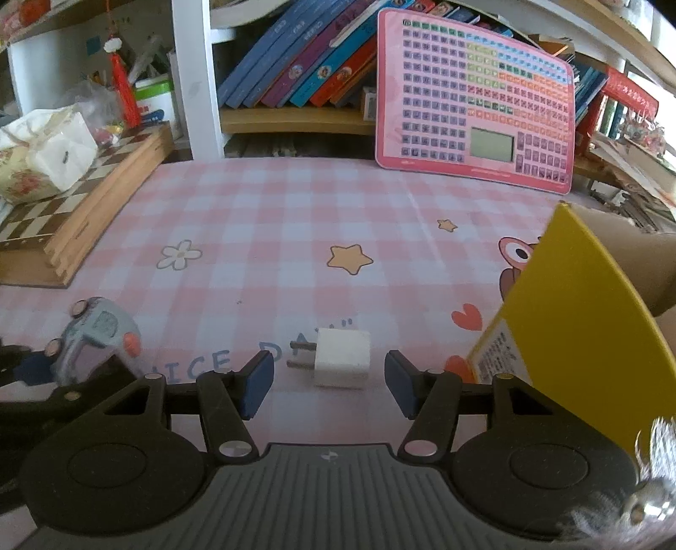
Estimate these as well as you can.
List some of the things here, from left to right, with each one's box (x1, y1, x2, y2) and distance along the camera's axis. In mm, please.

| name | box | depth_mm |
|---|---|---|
| clear plastic bag | [55, 80, 123, 147] | 308 |
| white plastic container | [134, 75, 182, 140] | 360 |
| book | [217, 0, 314, 106] | 384 |
| book | [226, 0, 335, 108] | 326 |
| book | [243, 0, 353, 107] | 316 |
| book | [262, 0, 371, 107] | 347 |
| white power adapter | [287, 328, 371, 389] | 160 |
| book | [291, 0, 413, 107] | 350 |
| book | [310, 36, 377, 107] | 348 |
| book | [330, 58, 377, 107] | 372 |
| pink learning board | [376, 9, 575, 194] | 322 |

